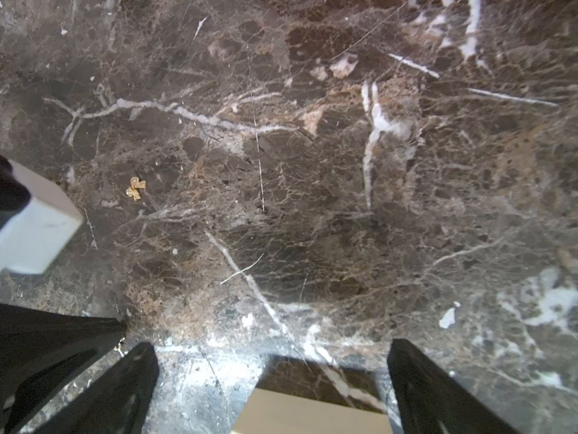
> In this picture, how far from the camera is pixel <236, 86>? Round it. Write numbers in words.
seventeen centimetres
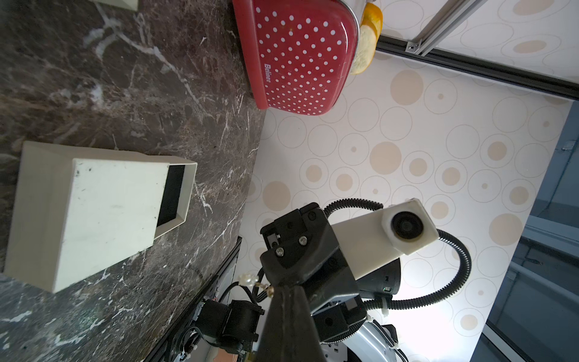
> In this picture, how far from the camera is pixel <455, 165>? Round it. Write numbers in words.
sixty-eight centimetres
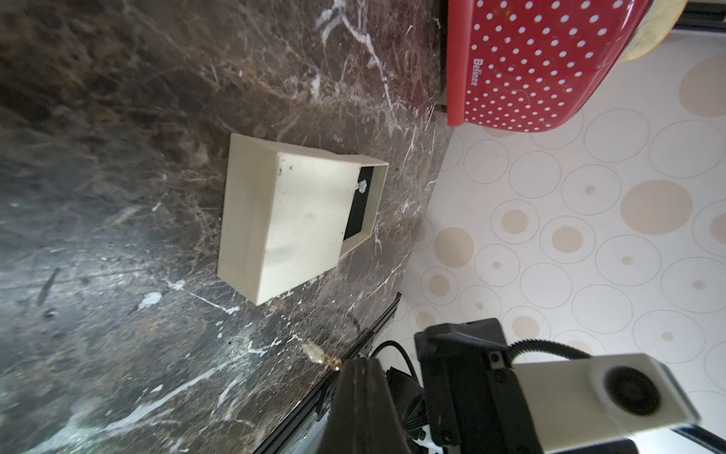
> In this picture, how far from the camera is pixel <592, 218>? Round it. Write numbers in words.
fifty-seven centimetres
